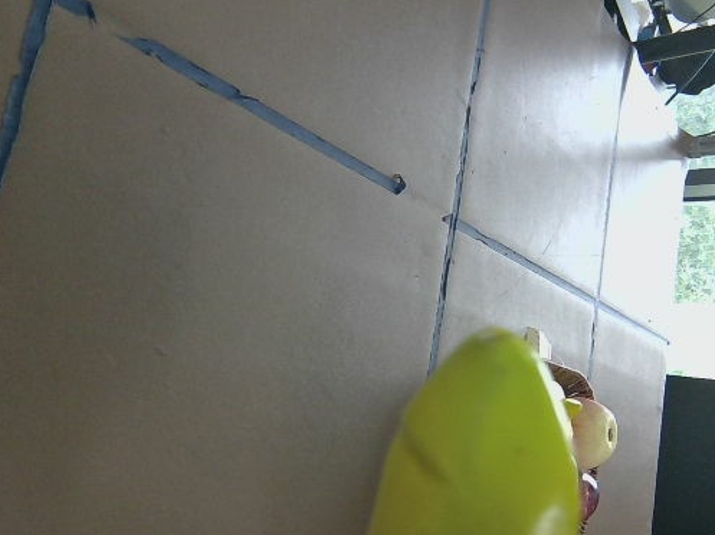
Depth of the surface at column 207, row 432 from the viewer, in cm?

~41.2 cm.

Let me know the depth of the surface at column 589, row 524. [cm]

~92.6 cm.

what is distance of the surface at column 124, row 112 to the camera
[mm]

~368 mm.

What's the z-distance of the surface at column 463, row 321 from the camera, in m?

~0.649 m.

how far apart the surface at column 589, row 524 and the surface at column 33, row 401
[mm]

~826 mm.

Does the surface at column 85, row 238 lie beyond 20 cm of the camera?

Yes.

